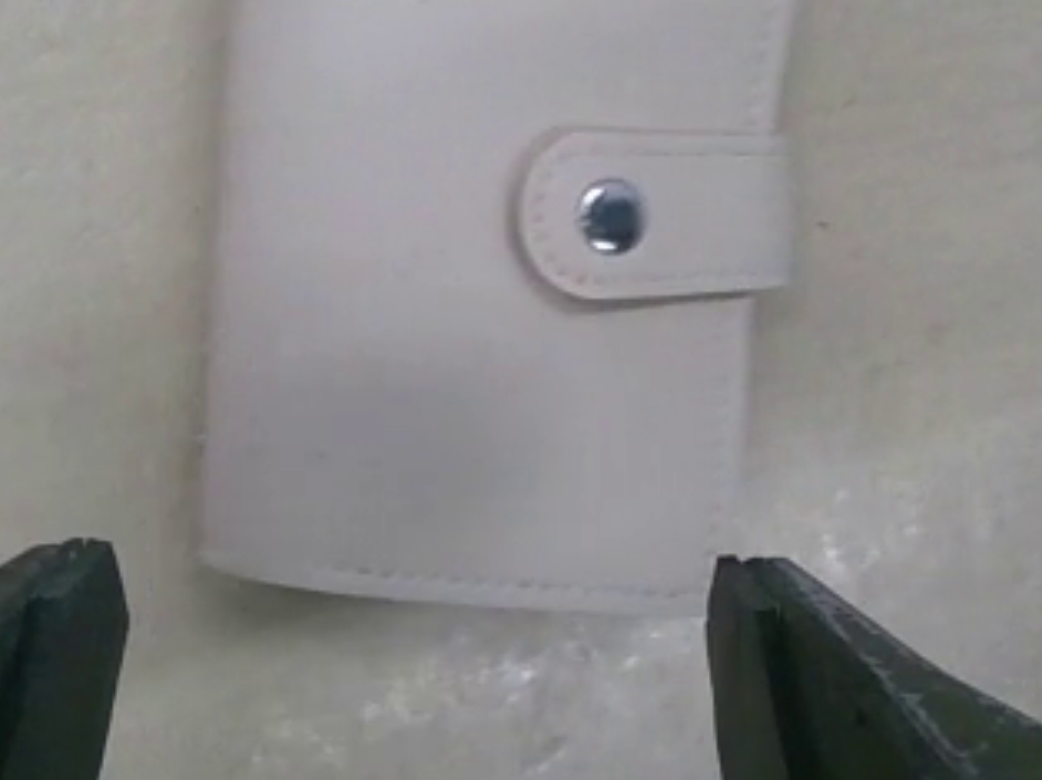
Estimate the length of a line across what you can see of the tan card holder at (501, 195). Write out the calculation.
True span ~ 7.7 cm
Endpoints: (223, 178), (789, 214)
Span in the image = sqrt((789 - 223)**2 + (214 - 178)**2) = 567 px
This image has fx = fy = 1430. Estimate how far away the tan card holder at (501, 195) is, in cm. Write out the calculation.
Depth = focal length * true span / span in the image = 1430 * 7.7 / 567 = 19.4 cm
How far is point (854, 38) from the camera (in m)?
0.22
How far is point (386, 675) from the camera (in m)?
0.21
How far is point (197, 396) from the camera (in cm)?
20.2
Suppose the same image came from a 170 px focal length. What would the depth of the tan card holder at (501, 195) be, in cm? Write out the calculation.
Depth = focal length * true span / span in the image = 170 * 7.7 / 567 = 2.3 cm
